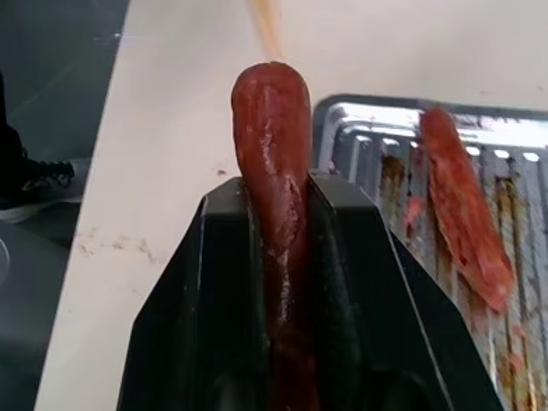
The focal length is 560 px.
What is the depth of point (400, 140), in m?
0.259
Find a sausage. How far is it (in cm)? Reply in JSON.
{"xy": [466, 226], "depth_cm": 21.6}
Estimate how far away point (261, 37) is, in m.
0.326
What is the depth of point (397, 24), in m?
0.328
